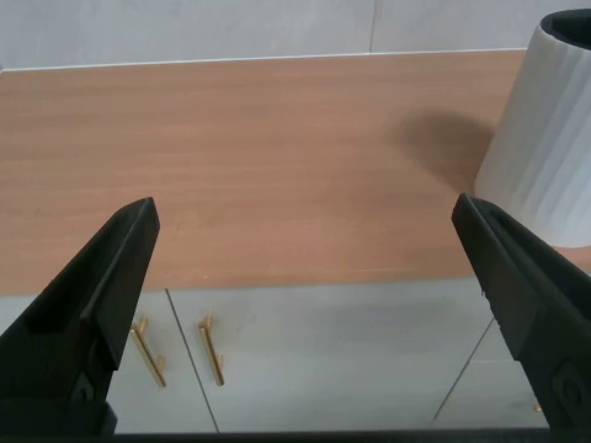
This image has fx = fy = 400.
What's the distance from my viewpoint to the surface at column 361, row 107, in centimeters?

around 68.0 cm

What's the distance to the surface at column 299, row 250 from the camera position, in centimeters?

around 44.1 cm

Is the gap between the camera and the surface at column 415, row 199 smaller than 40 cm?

no

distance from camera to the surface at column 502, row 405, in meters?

around 0.822 m

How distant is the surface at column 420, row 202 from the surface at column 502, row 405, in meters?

around 0.580 m

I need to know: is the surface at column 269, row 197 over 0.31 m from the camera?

yes

